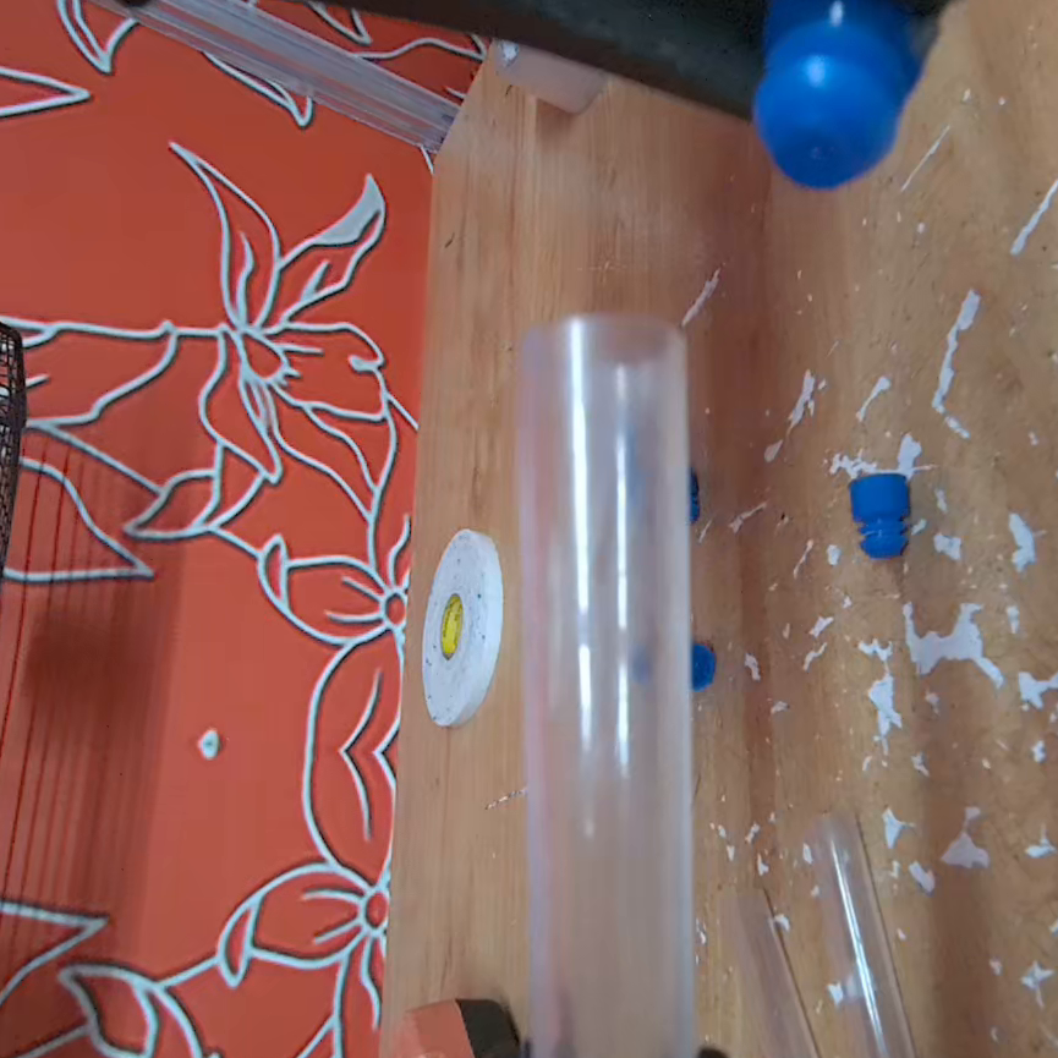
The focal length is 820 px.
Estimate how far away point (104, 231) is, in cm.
65.7
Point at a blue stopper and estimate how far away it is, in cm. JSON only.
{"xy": [840, 49], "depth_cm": 7.5}
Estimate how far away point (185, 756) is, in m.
0.614
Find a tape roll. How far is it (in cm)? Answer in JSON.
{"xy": [465, 595], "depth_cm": 53.5}
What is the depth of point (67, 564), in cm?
59.8
